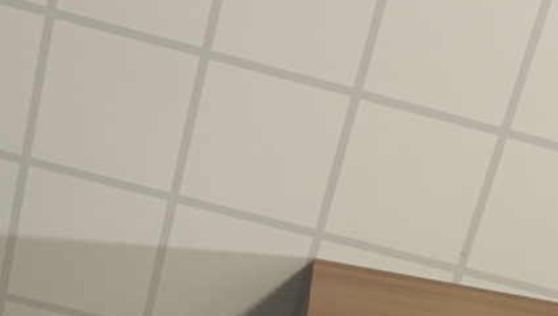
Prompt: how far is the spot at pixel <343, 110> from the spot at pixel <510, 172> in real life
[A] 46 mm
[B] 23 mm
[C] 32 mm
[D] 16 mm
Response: [A] 46 mm

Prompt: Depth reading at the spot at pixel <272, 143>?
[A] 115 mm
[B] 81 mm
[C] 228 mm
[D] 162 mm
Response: [C] 228 mm

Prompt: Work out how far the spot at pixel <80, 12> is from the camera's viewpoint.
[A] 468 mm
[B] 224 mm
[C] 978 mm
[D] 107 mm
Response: [B] 224 mm

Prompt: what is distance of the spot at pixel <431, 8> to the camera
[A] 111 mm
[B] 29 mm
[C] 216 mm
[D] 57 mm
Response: [C] 216 mm

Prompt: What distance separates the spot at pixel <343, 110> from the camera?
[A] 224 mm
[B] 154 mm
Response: [A] 224 mm

